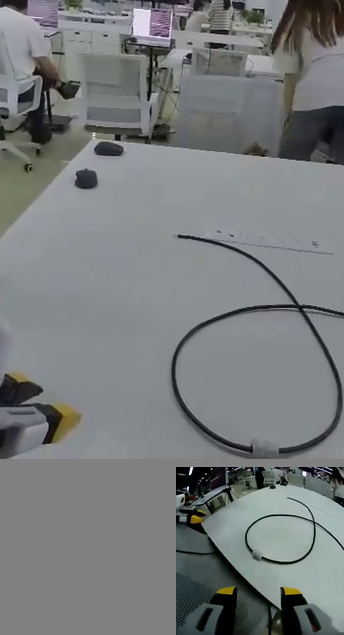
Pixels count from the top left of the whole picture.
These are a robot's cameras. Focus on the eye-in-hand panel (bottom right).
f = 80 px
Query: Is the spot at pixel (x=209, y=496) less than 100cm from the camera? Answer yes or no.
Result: yes
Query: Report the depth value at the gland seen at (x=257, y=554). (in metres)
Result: approx. 0.230m
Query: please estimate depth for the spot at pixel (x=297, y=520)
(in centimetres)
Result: approx. 31.9cm
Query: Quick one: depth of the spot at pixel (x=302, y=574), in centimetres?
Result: approx. 19.5cm
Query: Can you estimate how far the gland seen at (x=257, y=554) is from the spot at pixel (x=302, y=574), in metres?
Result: approx. 0.143m
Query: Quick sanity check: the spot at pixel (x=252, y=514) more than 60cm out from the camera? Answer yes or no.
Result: no
